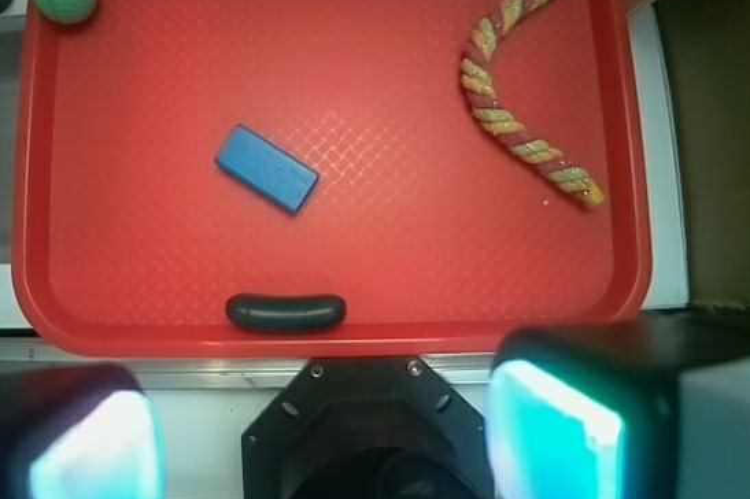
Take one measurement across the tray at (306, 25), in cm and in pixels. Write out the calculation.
True size: about 40.9 cm
Edge pixels: (17, 135), (638, 126)
Size in pixels = sqrt((638 - 17)^2 + (135 - 126)^2) = 621 px
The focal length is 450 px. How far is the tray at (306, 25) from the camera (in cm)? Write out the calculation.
Depth = focal length * true size / size in pixels = 450 * 40.9 / 621 = 29.6 cm
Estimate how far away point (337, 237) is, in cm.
29.7
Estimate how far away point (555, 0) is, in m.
0.312
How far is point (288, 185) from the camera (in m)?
0.289
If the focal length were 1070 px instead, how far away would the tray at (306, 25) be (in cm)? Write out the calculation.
Depth = focal length * true size / size in pixels = 1070 * 40.9 / 621 = 70.5 cm
